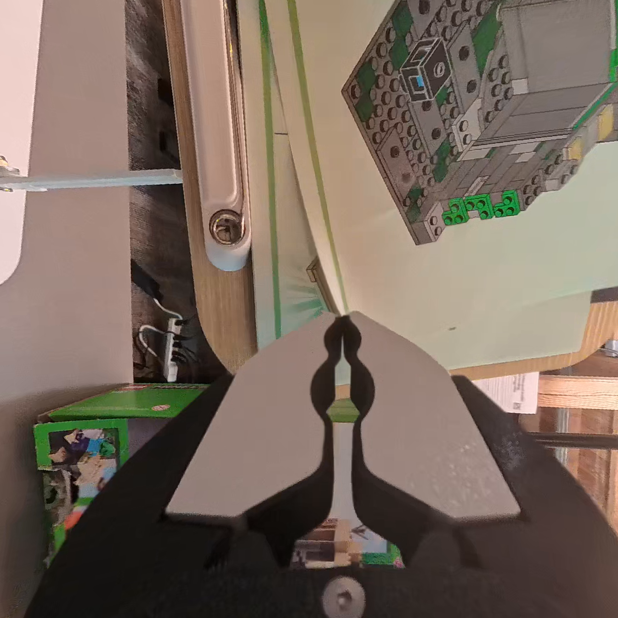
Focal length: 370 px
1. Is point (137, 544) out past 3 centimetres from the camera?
Yes.
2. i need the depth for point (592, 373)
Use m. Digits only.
3.130
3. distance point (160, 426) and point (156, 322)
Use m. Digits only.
1.456
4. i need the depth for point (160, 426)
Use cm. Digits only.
24.5
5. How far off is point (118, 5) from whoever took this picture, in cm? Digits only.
34.6
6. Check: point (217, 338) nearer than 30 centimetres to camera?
Yes.
